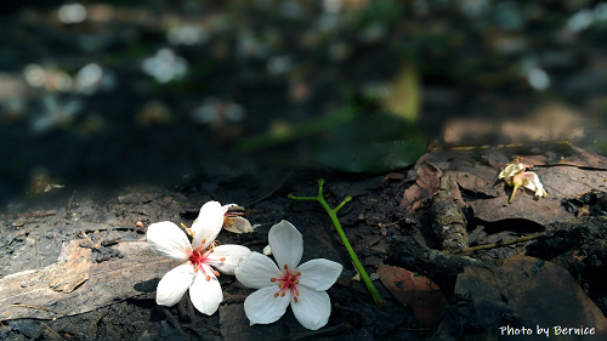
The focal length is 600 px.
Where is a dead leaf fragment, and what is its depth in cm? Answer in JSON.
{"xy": [414, 293], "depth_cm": 23.3}
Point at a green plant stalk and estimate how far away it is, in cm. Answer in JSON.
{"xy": [344, 239], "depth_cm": 25.0}
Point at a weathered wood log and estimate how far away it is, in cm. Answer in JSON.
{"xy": [448, 219], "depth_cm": 25.1}
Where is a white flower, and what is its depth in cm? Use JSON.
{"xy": [194, 259], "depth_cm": 24.2}
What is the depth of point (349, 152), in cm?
30.5
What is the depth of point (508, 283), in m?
0.223
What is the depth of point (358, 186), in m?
0.291
